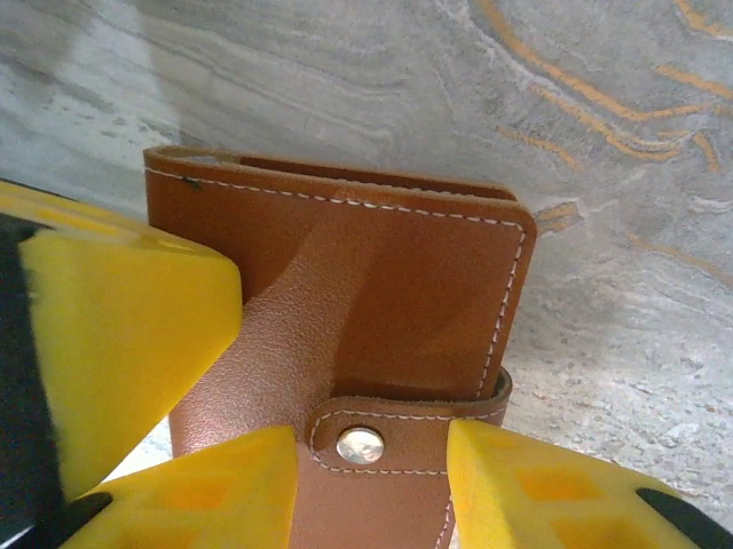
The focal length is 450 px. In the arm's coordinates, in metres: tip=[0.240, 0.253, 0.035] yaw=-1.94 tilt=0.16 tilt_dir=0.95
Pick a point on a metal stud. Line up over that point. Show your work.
Metal stud: at (360, 445)
Going straight down, the gripper lands at: (373, 444)
Gap right in the image ≈ -0.003 m
Gap up in the image ≈ 0.000 m
Image right, in the arm's axes = (cos(yaw), sin(yaw)) = (cos(-1.94), sin(-1.94)) = (-0.361, -0.933)
Image up, in the arm's axes = (-sin(yaw), cos(yaw)) = (0.933, -0.361)
Move = gap right × image right + gap up × image up = -0.003 × (-0.361, -0.933) + 0.000 × (0.933, -0.361) = (0.001, 0.003) m
New position = tip + move = (0.240, 0.253) + (0.001, 0.003) = (0.241, 0.256) m
Distance to move = √(0.001² + 0.003²) = 0.003 m
Lined up before moving (within 0.02 m)? 0.003 < 0.02, so yes
